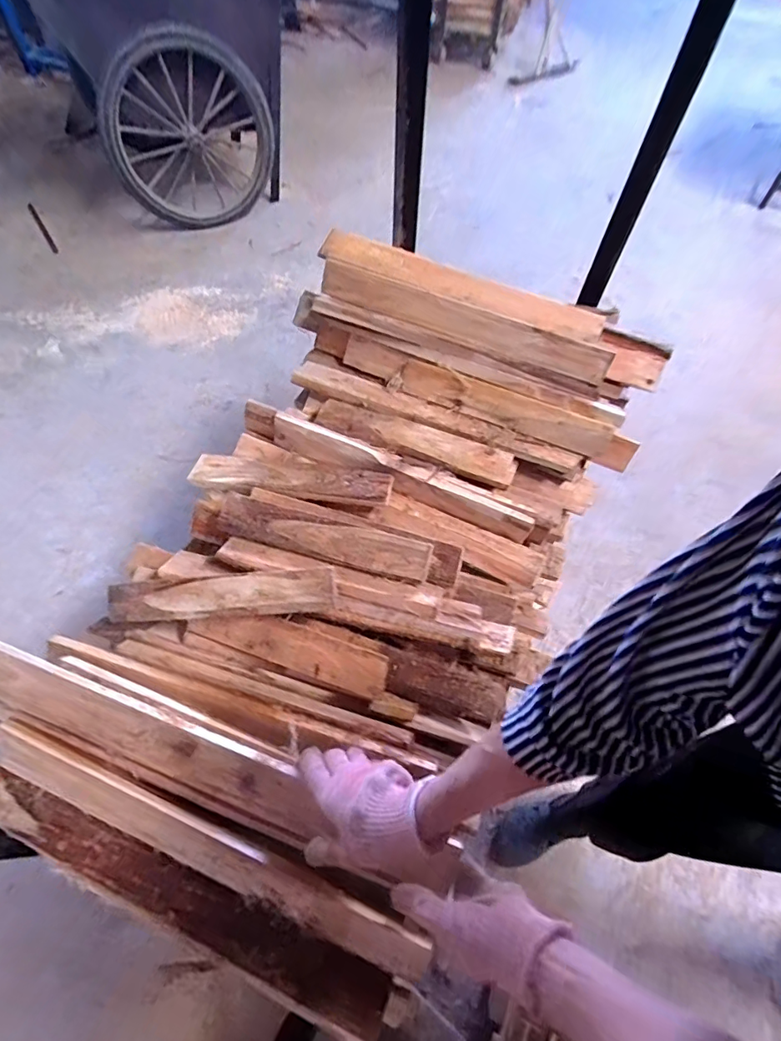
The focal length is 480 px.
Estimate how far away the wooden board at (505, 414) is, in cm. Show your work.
Endpoints: (403, 367), (636, 449)
Actual size ≈ 38.8 cm
Size in pixels = √((636 - 403)² + (449 - 367)²) = 247 px
Depth = focal length · actual size / size in pixels = 480 · 38.8 / 247 = 75.4 cm
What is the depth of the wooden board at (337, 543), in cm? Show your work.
Endpoints: (219, 512), (430, 566)
Actual size ≈ 29.2 cm
Size in pixels = √((430 - 219)² + (566 - 512)²) = 218 px
Depth = focal length · actual size / size in pixels = 480 · 29.2 / 218 = 64.3 cm
